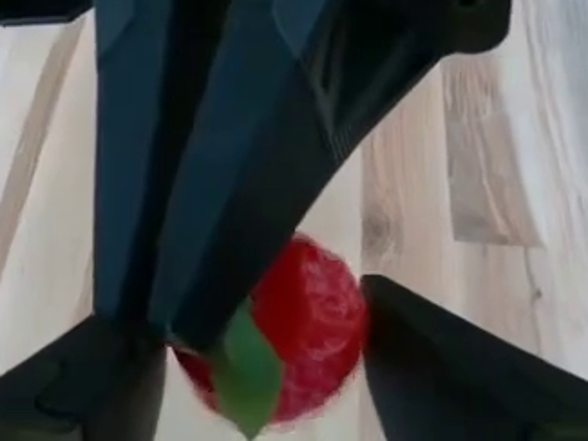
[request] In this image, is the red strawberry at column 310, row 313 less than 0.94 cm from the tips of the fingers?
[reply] no
